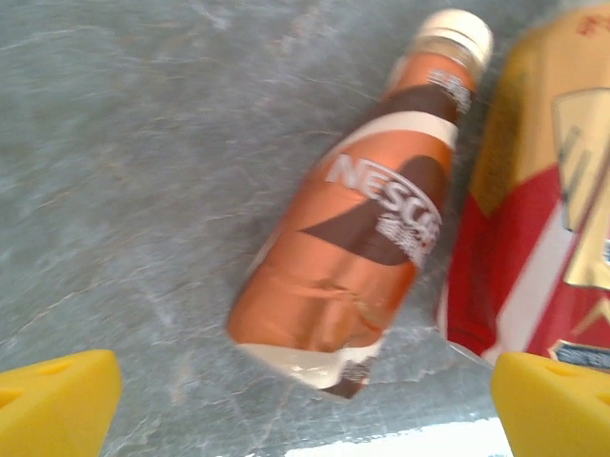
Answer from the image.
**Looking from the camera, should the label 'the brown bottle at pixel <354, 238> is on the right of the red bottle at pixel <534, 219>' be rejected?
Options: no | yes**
yes

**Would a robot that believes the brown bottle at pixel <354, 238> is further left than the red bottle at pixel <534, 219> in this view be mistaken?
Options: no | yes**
no

